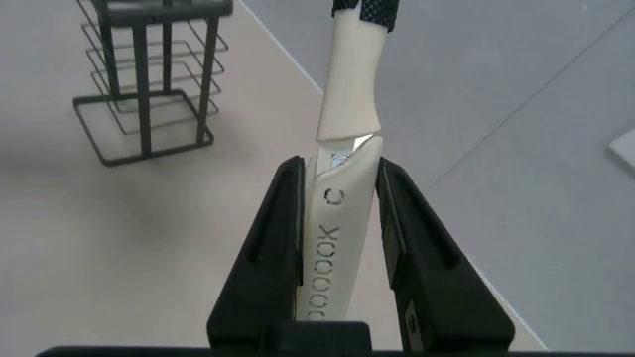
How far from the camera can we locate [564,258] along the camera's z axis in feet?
1.475

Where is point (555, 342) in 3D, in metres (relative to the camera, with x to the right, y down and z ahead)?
(0.362, 0.250, 0.489)

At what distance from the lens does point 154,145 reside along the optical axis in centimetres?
43.3

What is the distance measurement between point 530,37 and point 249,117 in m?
0.414

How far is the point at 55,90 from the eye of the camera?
42.1 centimetres

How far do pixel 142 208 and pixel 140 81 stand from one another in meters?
0.144

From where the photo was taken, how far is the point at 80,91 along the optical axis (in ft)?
1.438

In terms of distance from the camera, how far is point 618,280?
1.358 ft

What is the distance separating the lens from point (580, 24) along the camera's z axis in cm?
37.5

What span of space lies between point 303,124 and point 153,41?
294mm

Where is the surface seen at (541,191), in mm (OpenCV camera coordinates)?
(312, 20, 447)

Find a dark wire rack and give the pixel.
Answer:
(149, 90)

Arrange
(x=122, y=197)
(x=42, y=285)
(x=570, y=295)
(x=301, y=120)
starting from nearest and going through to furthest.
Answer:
(x=42, y=285) → (x=122, y=197) → (x=570, y=295) → (x=301, y=120)

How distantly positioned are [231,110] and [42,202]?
28.5 cm

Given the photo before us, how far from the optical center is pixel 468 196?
20.36 inches

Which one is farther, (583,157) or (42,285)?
(583,157)

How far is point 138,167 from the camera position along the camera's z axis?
0.406 meters

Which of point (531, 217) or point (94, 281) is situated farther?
point (531, 217)
